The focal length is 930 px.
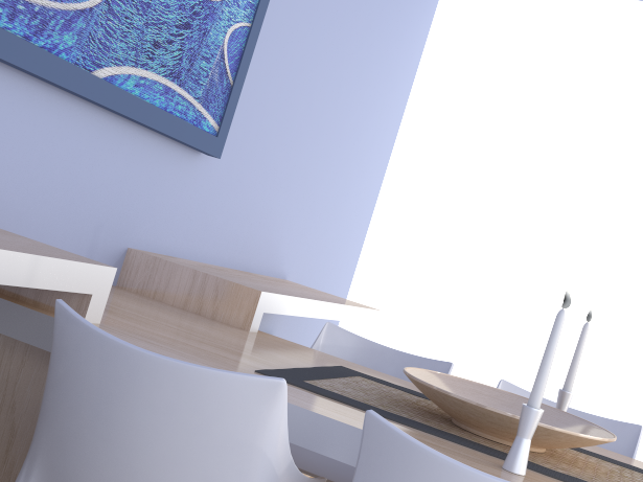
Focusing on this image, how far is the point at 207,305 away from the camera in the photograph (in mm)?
2746

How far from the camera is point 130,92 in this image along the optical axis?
253 cm

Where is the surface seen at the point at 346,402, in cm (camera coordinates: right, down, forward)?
(5, 33, 188)

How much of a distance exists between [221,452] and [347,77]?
9.25 ft

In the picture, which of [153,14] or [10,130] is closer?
[10,130]

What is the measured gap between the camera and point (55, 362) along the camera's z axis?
1.58m

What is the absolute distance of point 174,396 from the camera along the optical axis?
145 cm

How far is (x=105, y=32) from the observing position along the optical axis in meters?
2.36

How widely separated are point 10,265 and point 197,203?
151cm

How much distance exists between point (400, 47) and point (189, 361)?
10.1ft

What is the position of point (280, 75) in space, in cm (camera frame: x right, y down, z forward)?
(-15, -61, 347)

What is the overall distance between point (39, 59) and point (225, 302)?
0.89 metres

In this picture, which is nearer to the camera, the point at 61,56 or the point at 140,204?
the point at 61,56

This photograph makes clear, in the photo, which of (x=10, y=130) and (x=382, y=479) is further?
(x=10, y=130)

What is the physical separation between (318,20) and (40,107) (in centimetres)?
156

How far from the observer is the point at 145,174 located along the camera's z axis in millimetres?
2834

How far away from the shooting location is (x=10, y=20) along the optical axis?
2064mm

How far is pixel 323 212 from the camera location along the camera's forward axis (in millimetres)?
4248

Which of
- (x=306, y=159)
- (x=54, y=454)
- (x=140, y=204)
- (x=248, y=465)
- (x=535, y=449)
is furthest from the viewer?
(x=306, y=159)

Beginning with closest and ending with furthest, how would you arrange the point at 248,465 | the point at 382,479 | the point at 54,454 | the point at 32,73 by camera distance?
the point at 382,479, the point at 248,465, the point at 54,454, the point at 32,73

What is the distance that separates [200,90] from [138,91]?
32 cm

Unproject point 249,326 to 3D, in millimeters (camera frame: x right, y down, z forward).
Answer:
(-207, 248, 2696)

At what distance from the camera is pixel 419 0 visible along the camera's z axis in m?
4.64
